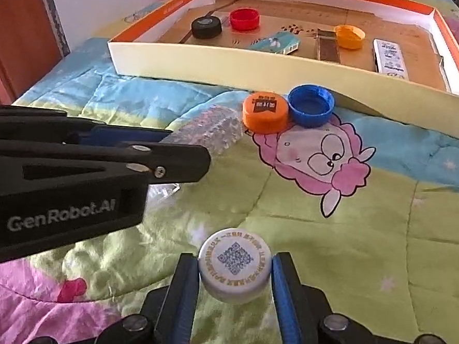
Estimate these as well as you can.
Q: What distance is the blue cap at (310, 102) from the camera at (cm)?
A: I'd say 21 cm.
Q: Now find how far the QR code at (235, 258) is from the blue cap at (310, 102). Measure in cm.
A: Looks like 13 cm.
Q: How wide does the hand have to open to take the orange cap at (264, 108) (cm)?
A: 3 cm or so.
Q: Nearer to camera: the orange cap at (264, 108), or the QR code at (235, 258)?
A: That would be the QR code.
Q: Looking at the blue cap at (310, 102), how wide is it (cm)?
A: Roughly 3 cm.
